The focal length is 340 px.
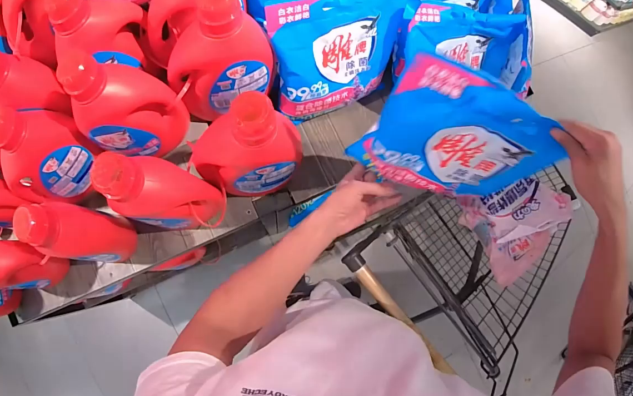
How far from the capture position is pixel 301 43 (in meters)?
0.522

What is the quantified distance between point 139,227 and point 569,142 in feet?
2.434

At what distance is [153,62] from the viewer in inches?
21.23

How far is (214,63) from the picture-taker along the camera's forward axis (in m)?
0.455

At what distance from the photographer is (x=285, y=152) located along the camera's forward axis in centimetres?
50.0

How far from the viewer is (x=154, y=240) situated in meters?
0.652

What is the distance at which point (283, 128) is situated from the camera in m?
0.472

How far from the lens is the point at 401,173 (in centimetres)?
53.3

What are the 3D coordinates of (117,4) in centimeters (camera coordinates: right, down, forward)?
(-32.2, -28.6, 40.5)

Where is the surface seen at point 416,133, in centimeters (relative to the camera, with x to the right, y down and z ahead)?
(13.1, -8.3, 43.0)

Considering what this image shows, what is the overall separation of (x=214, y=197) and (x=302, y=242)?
19.8cm

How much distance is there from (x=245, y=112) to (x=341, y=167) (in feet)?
1.207

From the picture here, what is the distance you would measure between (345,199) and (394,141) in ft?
0.405

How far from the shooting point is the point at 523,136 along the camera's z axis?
0.371 m

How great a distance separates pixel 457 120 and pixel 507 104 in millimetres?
67

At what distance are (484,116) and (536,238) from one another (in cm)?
90.6

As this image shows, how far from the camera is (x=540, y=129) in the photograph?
34.7 centimetres

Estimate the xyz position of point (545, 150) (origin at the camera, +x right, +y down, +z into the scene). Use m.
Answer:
(0.303, -0.057, 0.379)
